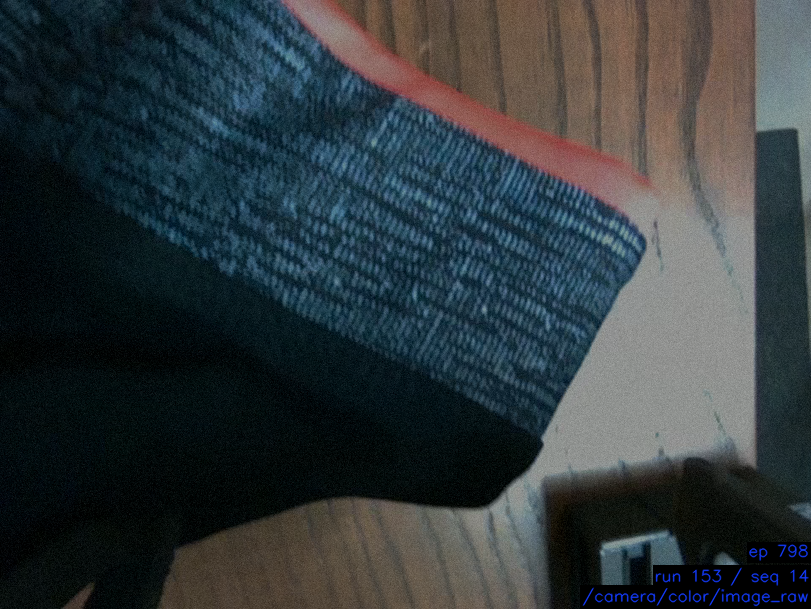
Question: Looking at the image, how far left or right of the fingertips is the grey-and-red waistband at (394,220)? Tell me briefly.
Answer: Something like 0.4 centimeters to the left.

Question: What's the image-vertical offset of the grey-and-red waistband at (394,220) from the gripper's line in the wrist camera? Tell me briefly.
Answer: Moving 4.9 centimeters up aligns it.

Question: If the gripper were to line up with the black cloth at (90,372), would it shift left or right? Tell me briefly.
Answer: I'd say left.

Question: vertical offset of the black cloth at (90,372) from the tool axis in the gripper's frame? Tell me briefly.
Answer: Should be 2.7 centimeters up.

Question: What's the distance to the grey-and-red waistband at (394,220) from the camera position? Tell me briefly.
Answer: Around 7.8 centimeters.

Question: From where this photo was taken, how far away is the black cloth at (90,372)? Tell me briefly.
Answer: I'd say 8.2 centimeters.

